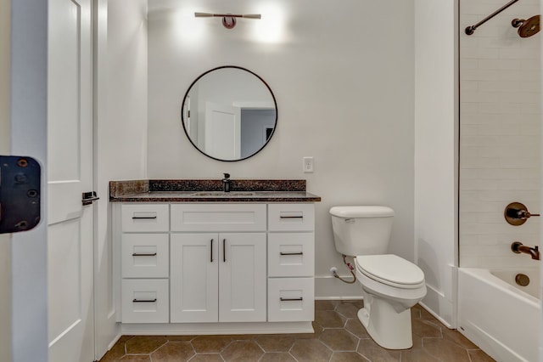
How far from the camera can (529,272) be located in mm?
1793

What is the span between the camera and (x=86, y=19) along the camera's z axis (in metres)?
1.43

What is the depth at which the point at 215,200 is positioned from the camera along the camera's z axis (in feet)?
5.57

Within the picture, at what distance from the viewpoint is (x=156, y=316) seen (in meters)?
1.67

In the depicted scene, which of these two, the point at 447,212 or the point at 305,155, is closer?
the point at 447,212

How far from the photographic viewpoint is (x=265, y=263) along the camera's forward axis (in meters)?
1.70

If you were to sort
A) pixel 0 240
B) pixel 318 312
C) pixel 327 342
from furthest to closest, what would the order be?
pixel 318 312, pixel 327 342, pixel 0 240

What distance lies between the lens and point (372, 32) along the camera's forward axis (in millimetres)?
2219

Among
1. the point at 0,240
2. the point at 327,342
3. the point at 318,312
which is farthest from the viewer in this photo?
the point at 318,312

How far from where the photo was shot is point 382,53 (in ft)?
7.30

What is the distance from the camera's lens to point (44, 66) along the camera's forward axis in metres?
0.39

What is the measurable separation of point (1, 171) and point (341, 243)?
197cm

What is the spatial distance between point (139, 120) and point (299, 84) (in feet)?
4.17

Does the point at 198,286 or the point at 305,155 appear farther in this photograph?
the point at 305,155

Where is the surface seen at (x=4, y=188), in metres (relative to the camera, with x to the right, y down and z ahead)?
(-0.33, 0.01, 0.33)

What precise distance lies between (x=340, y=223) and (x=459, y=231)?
76 cm

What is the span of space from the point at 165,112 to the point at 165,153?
326mm

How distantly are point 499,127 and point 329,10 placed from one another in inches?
59.2

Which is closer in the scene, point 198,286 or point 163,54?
point 198,286

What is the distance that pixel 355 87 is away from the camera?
7.30 feet

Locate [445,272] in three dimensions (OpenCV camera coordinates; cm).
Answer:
(118, 62, 187)

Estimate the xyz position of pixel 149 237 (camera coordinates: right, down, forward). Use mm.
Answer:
(-743, 344, 1676)

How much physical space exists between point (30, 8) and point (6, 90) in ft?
0.38
